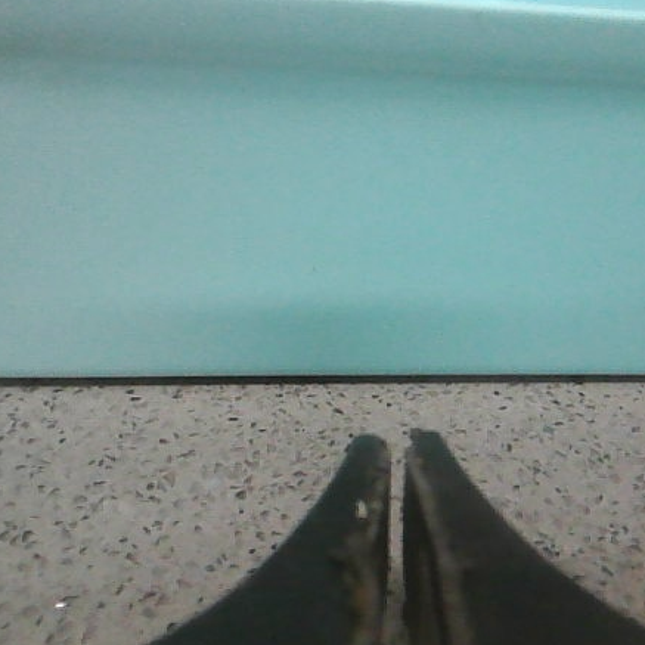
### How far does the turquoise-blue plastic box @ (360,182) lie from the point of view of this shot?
16.1 centimetres

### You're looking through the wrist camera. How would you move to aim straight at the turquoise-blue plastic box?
left by 0.7 centimetres, then up by 4.3 centimetres

